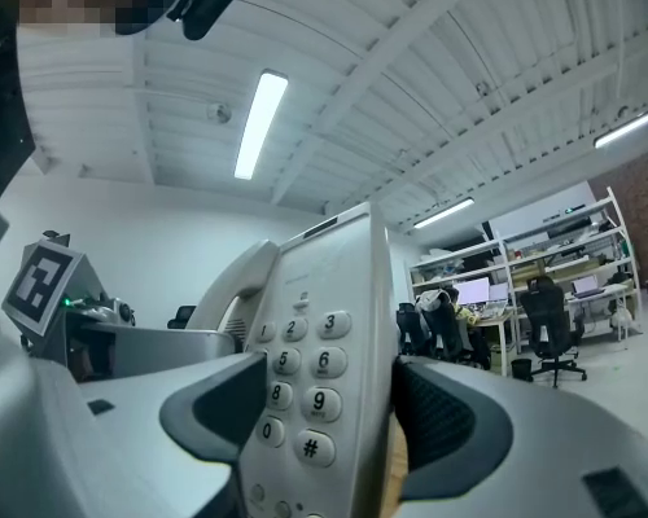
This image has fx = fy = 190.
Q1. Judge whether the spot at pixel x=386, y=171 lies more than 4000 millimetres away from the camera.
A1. no

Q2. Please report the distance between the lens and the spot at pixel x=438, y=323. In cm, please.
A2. 200.4

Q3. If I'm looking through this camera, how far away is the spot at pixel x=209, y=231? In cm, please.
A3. 227.6

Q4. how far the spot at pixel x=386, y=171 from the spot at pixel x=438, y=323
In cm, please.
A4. 212.7

